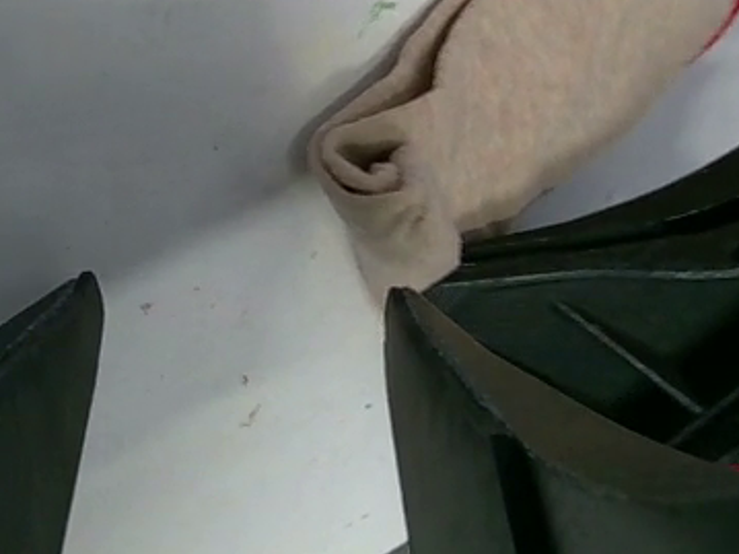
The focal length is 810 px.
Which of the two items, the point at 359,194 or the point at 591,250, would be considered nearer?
the point at 359,194

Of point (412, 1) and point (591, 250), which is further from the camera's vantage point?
point (591, 250)

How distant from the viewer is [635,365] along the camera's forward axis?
0.710 feet

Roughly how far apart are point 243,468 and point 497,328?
0.255ft

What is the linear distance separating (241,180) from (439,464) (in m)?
0.082

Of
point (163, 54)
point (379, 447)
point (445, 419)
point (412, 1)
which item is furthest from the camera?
point (379, 447)

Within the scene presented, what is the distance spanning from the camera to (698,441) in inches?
8.60

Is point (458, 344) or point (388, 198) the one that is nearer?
point (458, 344)

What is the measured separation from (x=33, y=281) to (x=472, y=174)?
11.0 centimetres

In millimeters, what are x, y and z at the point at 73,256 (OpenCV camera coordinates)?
(-56, -4, 146)

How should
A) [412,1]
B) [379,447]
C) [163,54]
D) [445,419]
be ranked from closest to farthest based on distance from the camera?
1. [445,419]
2. [163,54]
3. [412,1]
4. [379,447]

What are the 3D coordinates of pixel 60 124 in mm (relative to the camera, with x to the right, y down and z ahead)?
(-52, -26, 130)

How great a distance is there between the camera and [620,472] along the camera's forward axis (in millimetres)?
72

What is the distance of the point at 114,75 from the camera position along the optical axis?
0.132 metres

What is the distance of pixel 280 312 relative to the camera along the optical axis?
7.75 inches

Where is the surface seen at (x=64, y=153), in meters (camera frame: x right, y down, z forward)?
(-0.053, -0.021, 0.133)

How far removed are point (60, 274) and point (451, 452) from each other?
0.282ft

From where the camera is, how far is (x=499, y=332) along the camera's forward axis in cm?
21.3

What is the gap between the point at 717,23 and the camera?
24.6cm

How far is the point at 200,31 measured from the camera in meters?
0.139

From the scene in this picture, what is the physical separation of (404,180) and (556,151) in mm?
64

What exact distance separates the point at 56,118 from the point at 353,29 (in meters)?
0.065

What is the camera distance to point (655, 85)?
24.1cm
